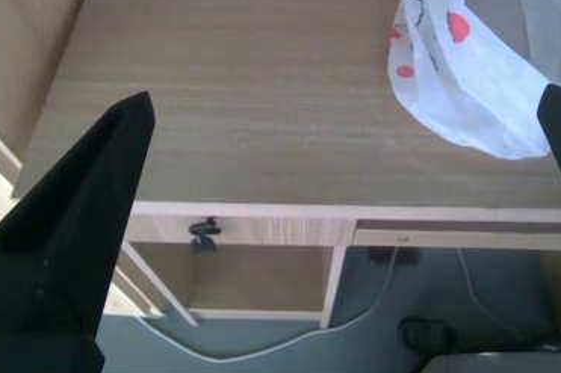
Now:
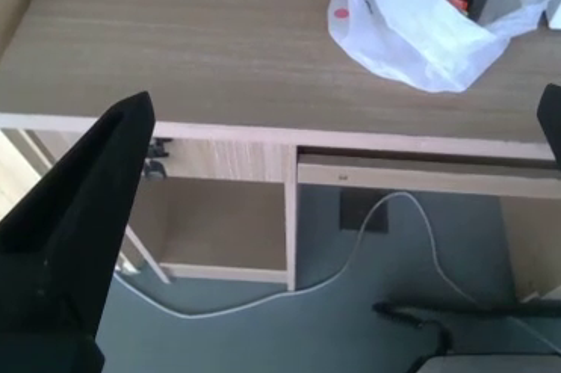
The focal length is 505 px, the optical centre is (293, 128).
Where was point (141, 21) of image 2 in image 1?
[182, 83]
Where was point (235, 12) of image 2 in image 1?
[282, 69]
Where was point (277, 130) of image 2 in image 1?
[340, 207]
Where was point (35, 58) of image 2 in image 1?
[70, 131]
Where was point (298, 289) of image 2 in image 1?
[331, 326]
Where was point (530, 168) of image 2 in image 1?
out of view
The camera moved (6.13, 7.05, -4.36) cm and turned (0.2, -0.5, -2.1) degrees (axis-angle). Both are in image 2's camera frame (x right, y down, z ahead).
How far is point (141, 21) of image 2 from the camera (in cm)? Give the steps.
Same point in image 1: (182, 83)
Lens distortion: small
Without the rotation = (182, 83) rotated by (-0.2, 0.5, 2.1) degrees = (188, 81)
Parallax in y = 81 − 21 = 60 px
Pixels from centre = 81 − 128 = -47 px
Depth = (focal length × move down − pixels from centre × move ahead) / parallax = (505 × 7.05 − (-47) × (-4.36)) / 60 = (3560.25 − 204.92) / 60 = 3355.33 / 60 = 55.9 cm
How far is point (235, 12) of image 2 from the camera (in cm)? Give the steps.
Same point in image 1: (282, 69)
Lens distortion: small
Without the rotation = (282, 69) rotated by (-0.2, 0.5, 2.1) degrees = (289, 71)
Parallax in y = 71 − 12 = 59 px
Pixels from centre = 71 − 128 = -57 px
Depth = (focal length × move down − pixels from centre × move ahead) / parallax = (505 × 7.05 − (-57) × (-4.36)) / 59 = (3560.25 − 248.52) / 59 = 3311.73 / 59 = 56.1 cm
